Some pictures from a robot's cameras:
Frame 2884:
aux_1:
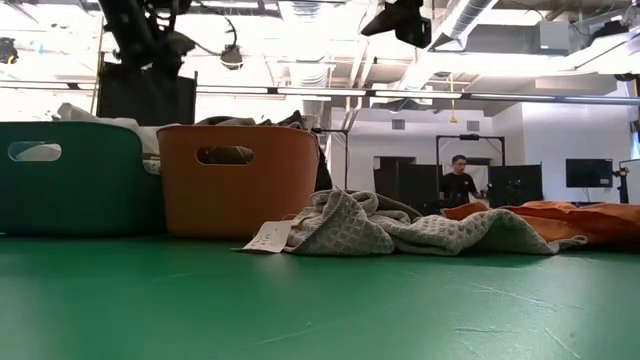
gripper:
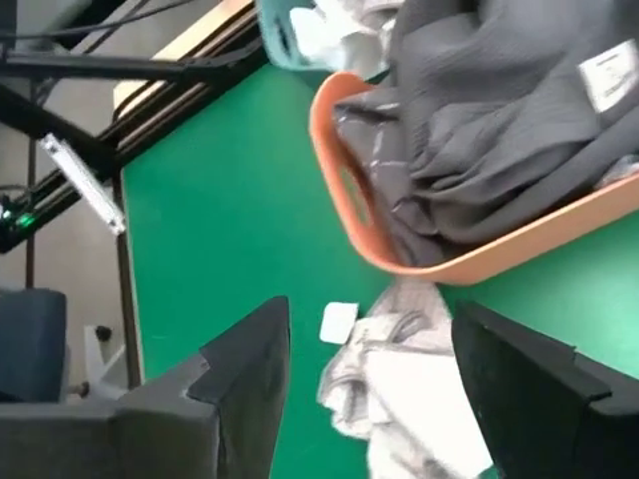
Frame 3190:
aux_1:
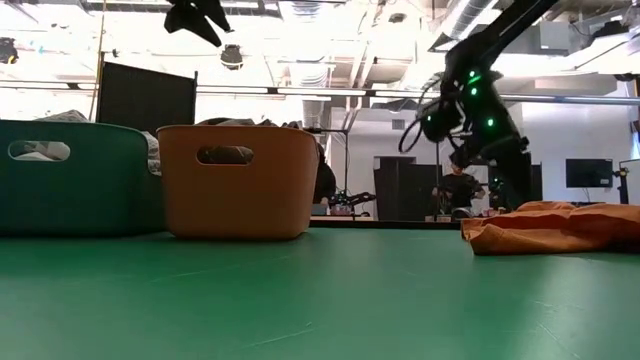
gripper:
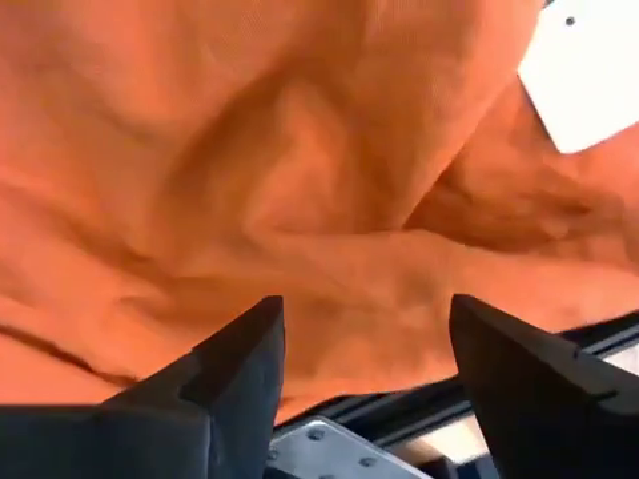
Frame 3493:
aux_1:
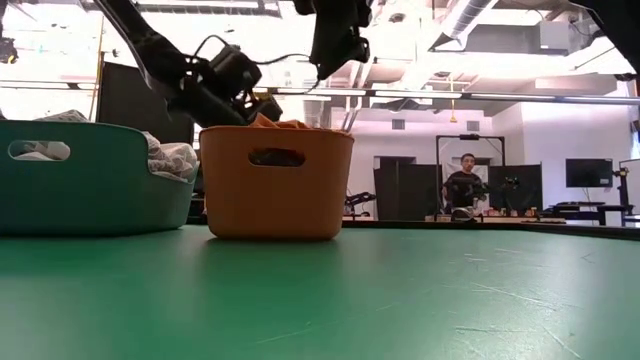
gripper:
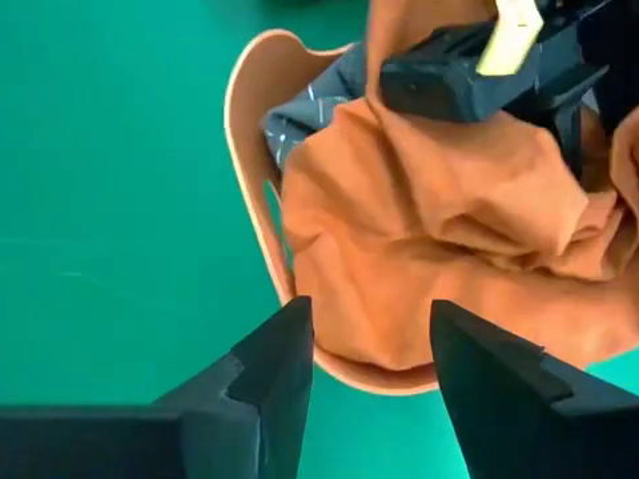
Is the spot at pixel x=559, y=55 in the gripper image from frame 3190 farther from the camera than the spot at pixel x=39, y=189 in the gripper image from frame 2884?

No

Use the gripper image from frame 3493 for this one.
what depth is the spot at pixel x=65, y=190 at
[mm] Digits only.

356

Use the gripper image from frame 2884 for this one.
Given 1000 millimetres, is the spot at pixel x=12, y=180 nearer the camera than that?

No

